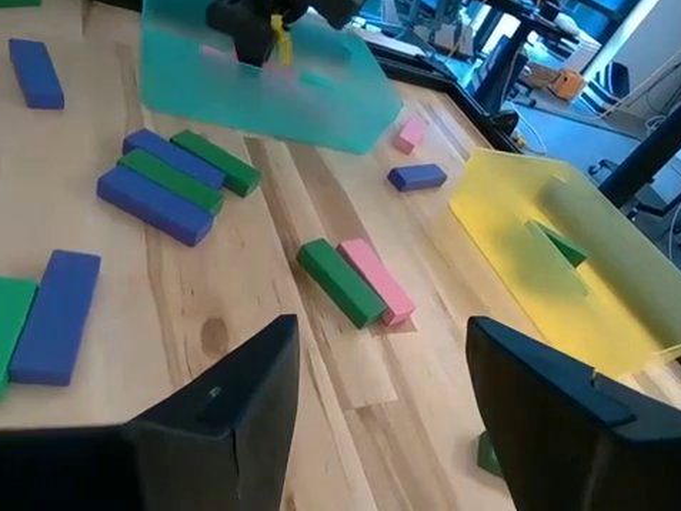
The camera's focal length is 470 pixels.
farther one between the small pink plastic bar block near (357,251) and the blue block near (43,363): The small pink plastic bar block.
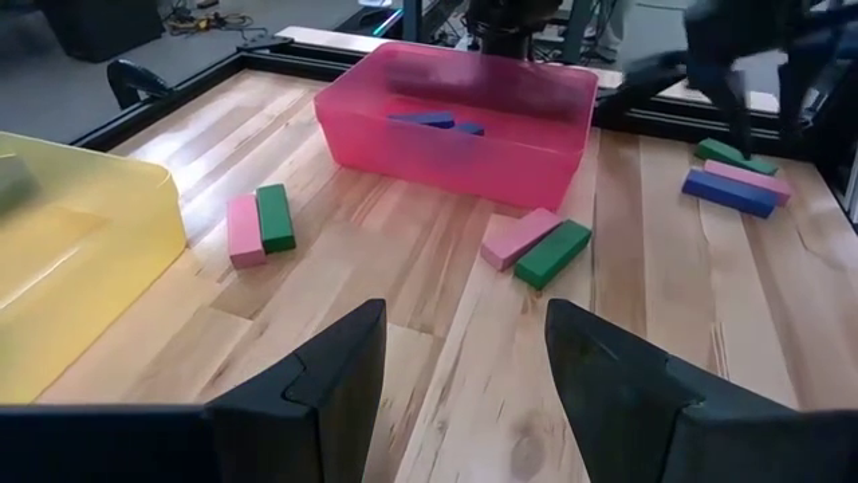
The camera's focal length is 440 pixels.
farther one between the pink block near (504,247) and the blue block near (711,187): The blue block.
